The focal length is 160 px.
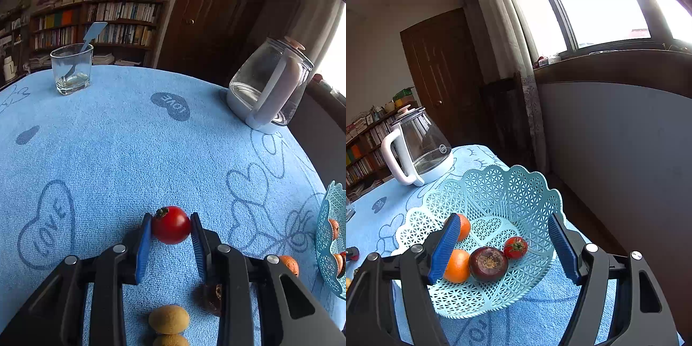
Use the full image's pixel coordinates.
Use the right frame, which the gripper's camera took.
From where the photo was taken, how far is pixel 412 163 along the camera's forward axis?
0.33 meters

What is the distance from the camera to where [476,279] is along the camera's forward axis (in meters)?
0.13

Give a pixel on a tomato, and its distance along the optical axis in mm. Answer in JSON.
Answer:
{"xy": [516, 247], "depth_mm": 156}

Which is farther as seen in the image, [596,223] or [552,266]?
[596,223]

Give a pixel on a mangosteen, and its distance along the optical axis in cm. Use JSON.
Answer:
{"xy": [488, 263], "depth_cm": 14.4}

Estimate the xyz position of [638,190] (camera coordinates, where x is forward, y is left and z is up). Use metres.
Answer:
(0.489, -0.445, -0.061)

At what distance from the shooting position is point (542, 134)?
1119 mm

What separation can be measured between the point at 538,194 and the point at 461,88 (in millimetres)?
1852

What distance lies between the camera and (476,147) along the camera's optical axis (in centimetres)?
50.7

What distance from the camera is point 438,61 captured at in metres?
1.38

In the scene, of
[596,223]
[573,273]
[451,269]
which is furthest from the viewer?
[596,223]

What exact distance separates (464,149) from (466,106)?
149.2 centimetres

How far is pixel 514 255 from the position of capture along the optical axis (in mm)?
156

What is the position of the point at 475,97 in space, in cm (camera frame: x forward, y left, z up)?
(170.8, 48.8, 87.6)

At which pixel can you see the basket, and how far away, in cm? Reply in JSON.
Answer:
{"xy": [526, 191], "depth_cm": 21.9}

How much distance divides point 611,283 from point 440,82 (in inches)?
80.55

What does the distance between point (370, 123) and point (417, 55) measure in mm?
972

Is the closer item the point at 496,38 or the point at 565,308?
the point at 565,308

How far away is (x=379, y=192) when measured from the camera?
395 mm

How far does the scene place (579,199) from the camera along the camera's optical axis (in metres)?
1.04
